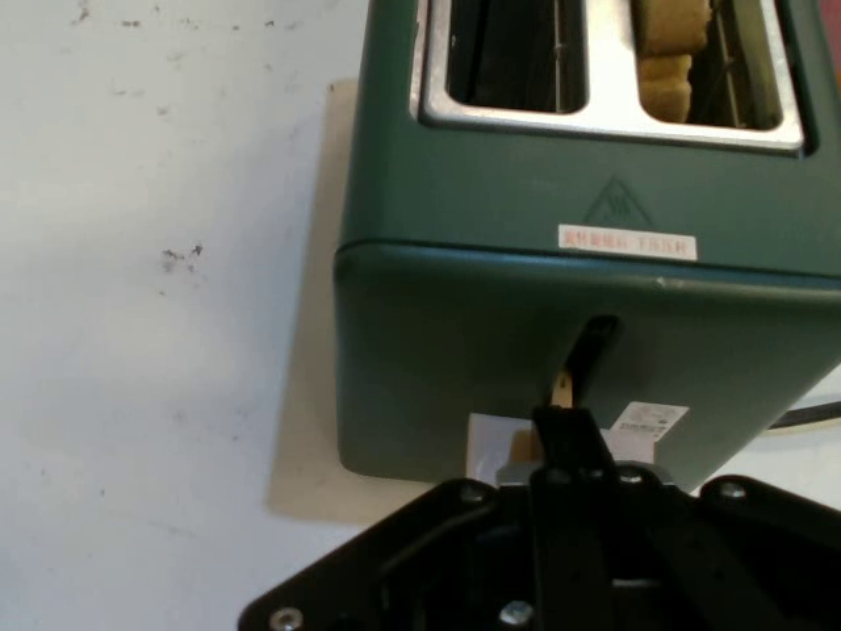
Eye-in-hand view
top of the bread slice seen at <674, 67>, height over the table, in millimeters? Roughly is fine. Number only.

160

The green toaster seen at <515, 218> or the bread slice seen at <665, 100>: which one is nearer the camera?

green toaster

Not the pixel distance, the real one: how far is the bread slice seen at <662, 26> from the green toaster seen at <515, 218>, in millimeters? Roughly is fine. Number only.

63

